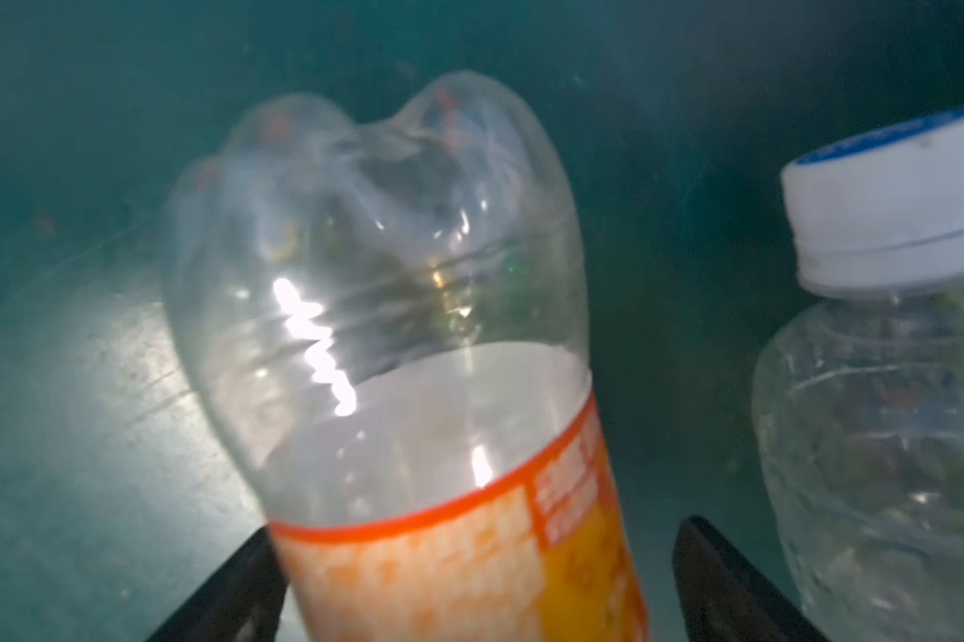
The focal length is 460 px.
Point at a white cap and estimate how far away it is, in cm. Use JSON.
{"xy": [908, 210], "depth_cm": 7.6}
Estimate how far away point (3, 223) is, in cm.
9.9
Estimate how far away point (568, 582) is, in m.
0.071
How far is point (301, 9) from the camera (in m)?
0.098
